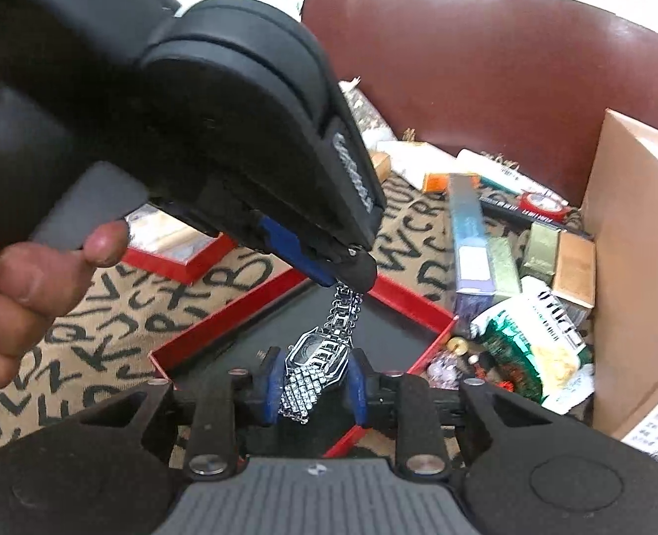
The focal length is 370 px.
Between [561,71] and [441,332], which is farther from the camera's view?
[561,71]

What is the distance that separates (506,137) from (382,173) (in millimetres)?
157

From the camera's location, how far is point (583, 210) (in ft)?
1.032

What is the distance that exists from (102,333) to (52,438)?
168mm

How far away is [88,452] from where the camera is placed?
5.1 cm

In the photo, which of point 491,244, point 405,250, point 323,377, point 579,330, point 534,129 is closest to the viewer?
point 323,377

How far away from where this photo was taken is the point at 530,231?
0.260 meters

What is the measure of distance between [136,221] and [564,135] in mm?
417

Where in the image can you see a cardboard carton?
[639, 253]

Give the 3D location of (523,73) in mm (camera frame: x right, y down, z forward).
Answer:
(207, -206, 312)

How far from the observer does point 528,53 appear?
29.8cm

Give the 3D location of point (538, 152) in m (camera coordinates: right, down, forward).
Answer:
(0.230, -0.126, 0.343)

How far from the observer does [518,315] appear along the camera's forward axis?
0.170m

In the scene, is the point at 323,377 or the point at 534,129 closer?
the point at 323,377

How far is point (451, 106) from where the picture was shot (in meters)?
0.381

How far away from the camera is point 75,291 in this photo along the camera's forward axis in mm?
78

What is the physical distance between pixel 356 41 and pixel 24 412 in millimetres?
494

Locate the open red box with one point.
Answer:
(397, 293)

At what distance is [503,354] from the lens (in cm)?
17.0

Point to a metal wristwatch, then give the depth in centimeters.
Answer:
(318, 357), 13.9 centimeters
